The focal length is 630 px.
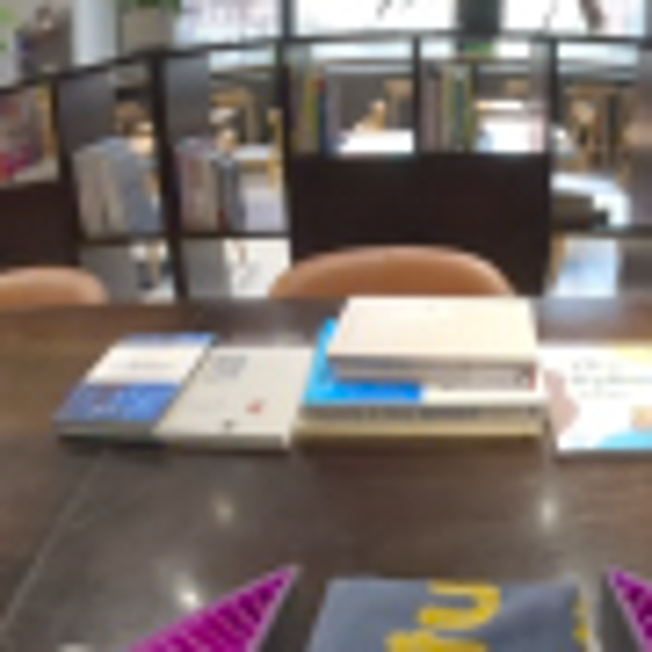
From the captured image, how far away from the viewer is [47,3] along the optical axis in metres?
5.225

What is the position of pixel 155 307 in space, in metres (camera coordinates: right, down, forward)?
(-0.300, -0.032, 1.083)

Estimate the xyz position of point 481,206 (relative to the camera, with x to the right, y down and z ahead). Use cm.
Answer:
(42.2, -33.3, 169.3)

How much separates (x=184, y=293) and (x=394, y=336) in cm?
135.0

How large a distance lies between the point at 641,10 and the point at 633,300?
5.602 meters

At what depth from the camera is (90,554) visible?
1.797ft

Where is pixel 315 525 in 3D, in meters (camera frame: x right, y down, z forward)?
(-0.014, 0.182, 0.564)

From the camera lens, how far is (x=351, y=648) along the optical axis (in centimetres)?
38.8

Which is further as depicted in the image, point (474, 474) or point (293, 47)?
point (293, 47)

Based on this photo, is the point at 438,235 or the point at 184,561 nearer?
the point at 184,561

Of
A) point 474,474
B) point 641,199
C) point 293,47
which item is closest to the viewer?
point 474,474

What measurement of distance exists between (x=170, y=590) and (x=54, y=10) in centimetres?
634.6

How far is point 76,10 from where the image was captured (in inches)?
205.42

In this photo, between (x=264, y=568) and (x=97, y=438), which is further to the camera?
(x=97, y=438)

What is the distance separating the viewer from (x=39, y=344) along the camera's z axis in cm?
98.9

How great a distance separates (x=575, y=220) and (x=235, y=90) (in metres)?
4.465

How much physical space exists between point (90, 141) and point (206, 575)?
1.876 m

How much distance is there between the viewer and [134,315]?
41.76 inches

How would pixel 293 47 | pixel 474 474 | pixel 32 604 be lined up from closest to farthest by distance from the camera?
pixel 32 604 < pixel 474 474 < pixel 293 47

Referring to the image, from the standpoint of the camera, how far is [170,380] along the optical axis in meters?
0.775

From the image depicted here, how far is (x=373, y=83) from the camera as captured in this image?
5191mm

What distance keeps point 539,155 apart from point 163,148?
1.076 m

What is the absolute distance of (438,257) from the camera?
1088 mm
